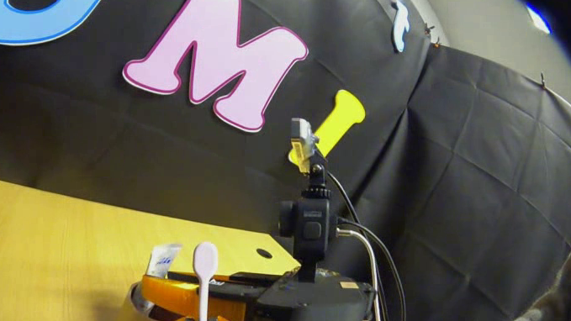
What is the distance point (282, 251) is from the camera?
82.1 centimetres

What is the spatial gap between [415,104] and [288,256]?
0.890 m

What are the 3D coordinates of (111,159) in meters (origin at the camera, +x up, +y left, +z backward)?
(0.014, 0.330, -0.442)

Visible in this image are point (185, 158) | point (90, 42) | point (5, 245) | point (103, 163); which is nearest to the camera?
point (5, 245)

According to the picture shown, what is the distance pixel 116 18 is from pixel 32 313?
0.515 meters

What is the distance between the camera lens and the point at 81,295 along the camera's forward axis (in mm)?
239

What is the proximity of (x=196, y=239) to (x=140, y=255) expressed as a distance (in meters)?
0.188

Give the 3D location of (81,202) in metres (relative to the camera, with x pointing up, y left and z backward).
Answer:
(-0.087, 0.424, -0.441)

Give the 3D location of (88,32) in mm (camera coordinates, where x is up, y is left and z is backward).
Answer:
(260, 284, -307)

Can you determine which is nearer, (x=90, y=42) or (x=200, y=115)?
(x=90, y=42)

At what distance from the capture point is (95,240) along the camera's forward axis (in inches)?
14.48

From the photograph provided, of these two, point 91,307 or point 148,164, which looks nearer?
point 91,307

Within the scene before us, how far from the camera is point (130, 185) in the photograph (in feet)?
1.618

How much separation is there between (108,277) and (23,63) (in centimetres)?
42.8

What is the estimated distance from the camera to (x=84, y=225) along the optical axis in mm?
385

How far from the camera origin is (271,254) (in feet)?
2.482

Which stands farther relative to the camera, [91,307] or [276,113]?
[276,113]

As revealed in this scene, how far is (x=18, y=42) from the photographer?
0.222 m

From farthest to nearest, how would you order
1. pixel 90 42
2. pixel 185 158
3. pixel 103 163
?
pixel 185 158 → pixel 103 163 → pixel 90 42

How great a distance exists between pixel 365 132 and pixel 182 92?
645 mm

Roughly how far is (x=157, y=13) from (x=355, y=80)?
0.586 m

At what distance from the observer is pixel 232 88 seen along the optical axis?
0.536 metres

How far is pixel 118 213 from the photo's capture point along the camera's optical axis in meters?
0.493
